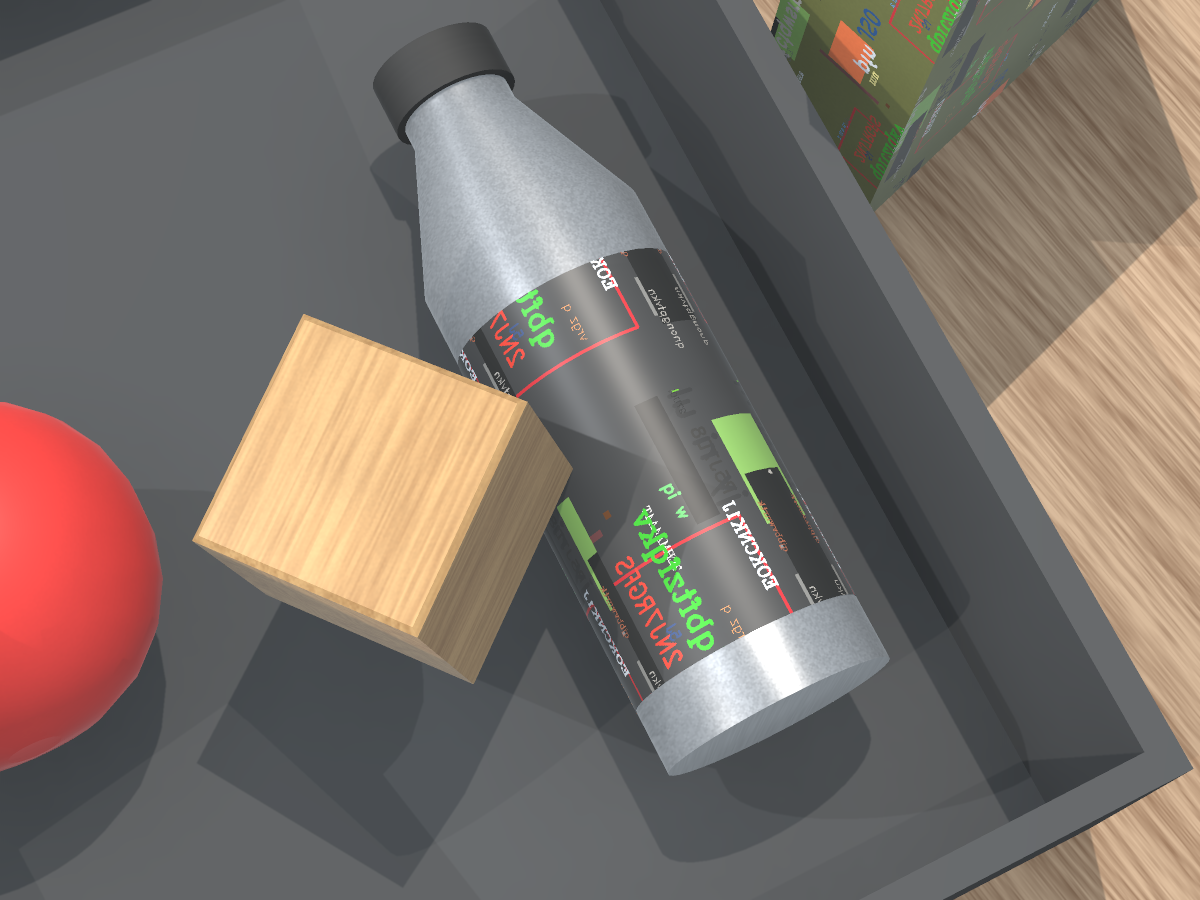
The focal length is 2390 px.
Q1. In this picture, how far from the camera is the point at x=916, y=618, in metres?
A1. 0.549 meters

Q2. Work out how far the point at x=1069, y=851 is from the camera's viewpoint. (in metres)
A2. 0.538 meters

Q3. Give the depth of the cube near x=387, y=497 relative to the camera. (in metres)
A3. 0.458 meters

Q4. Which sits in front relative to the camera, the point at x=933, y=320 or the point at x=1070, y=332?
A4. the point at x=933, y=320

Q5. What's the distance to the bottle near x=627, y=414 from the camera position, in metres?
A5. 0.502 meters

